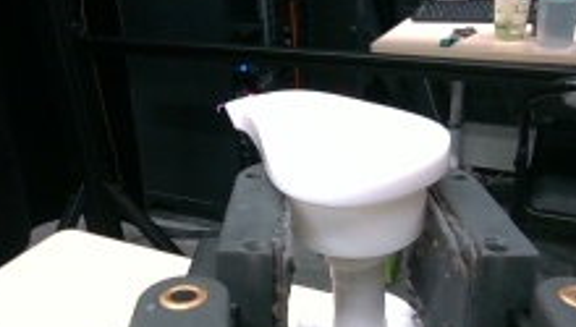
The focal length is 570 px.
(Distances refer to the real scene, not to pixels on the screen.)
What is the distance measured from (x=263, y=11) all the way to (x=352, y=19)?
0.353m

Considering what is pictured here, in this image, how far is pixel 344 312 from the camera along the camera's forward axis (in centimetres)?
11.8

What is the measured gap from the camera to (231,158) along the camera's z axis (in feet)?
6.259

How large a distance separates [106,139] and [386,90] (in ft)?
3.537

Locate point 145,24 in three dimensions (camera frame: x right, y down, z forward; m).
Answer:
(-0.433, -0.422, 1.749)

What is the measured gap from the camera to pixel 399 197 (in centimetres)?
8.9

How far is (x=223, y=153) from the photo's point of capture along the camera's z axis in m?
1.904

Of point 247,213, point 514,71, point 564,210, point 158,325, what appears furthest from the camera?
point 564,210

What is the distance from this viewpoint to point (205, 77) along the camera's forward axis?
1.796 meters

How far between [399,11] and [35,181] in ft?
4.256

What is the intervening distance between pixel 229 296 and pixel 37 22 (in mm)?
1655

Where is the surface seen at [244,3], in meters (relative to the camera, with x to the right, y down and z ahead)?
(-0.163, -0.609, 2.186)

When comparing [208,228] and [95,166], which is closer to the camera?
[95,166]

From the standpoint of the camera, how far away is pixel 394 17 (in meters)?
1.965

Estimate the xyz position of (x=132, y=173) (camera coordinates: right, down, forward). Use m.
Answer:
(-0.509, 0.035, 1.877)

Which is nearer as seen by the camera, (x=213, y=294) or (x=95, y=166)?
(x=213, y=294)

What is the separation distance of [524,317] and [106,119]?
1766mm

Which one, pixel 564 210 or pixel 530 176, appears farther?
pixel 530 176

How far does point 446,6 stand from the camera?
1563 mm

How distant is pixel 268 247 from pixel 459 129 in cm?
174.1

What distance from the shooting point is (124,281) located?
735 millimetres

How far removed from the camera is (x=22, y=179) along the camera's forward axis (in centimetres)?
171.9

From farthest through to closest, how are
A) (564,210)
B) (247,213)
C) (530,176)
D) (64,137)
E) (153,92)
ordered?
(153,92) → (64,137) → (530,176) → (564,210) → (247,213)
